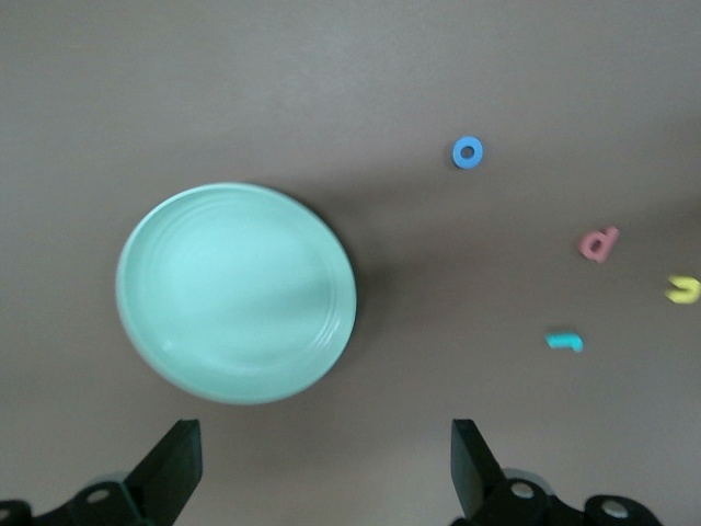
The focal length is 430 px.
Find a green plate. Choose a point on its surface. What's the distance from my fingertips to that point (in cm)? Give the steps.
Where the fingertips would meet: at (327, 428), depth ≈ 16.4 cm
Green plate: at (237, 284), depth ≈ 37.3 cm
Ahead = object depth - fingertip depth = 37.3 - 16.4 = 20.9 cm
Right of the fingertips ≈ -9.2 cm
Down from the fingertips ≈ -4.8 cm
Straight-line distance = √(ahead² + right² + down²) = √(20.9² + (-9.2)² + (-4.8)²) = 23.3 cm
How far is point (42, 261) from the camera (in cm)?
36.6
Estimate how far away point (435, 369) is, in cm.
41.3
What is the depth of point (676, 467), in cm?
46.1
